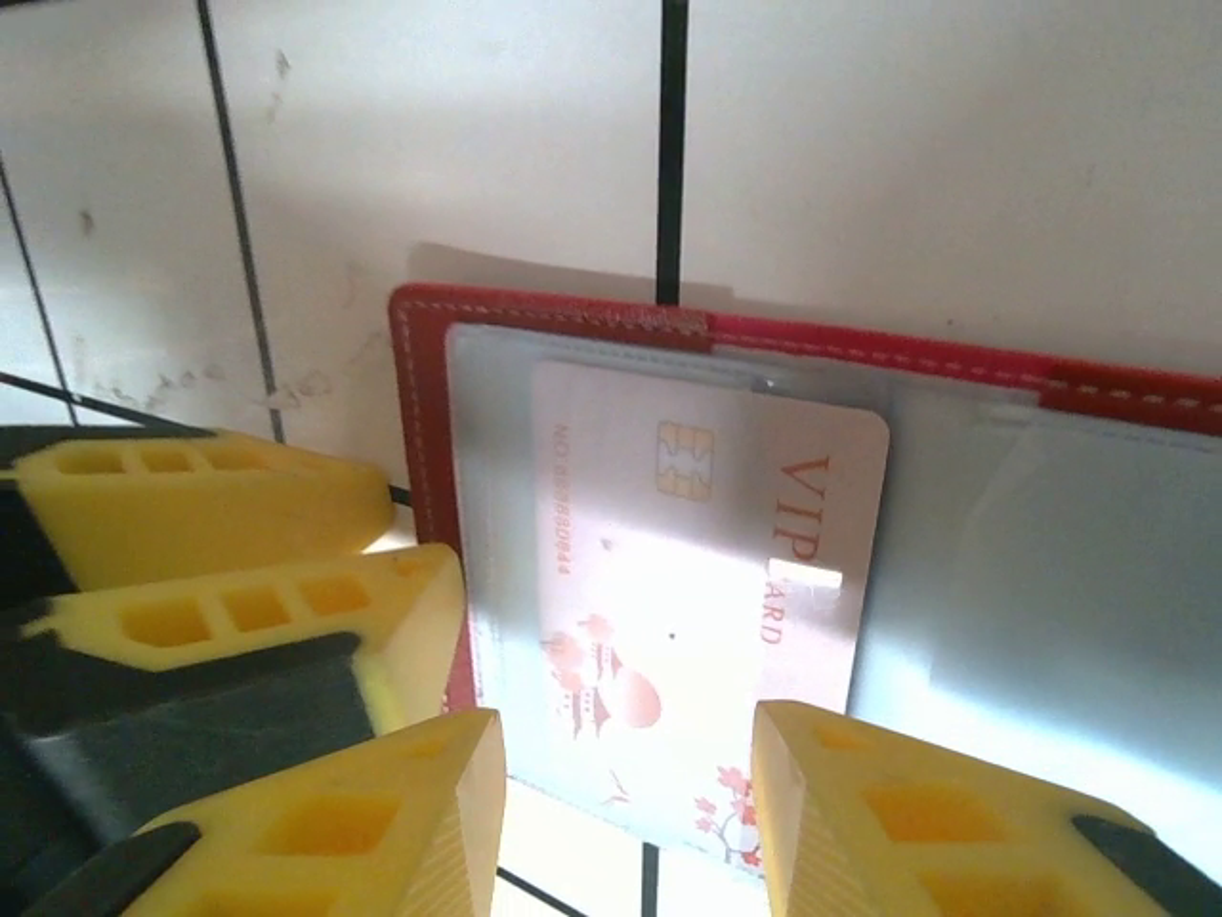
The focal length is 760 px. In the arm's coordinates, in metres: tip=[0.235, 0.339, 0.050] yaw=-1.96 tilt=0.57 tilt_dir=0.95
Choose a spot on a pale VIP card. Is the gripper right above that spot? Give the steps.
Pale VIP card: pixel (707, 516)
Spot straight below the gripper: (727, 632)
Offset right in the image ≈ -0.003 m
Offset up in the image ≈ 0.018 m
Image right, in the arm's axes = (cos(yaw), sin(yaw)) = (cos(-1.96), sin(-1.96)) = (-0.379, -0.925)
Image up, in the arm's axes = (-sin(yaw), cos(yaw)) = (0.925, -0.379)
Move = offset right × image right + offset up × image up = -0.003 × (-0.379, -0.925) + 0.018 × (0.925, -0.379) = (0.018, -0.004) m
New position = tip + move = (0.235, 0.339) + (0.018, -0.004) = (0.253, 0.335) m
Distance to move = √(0.018² + (-0.004)²) = 0.018 m
Lined up (within 0.02 m)? 0.018 < 0.02, so yes
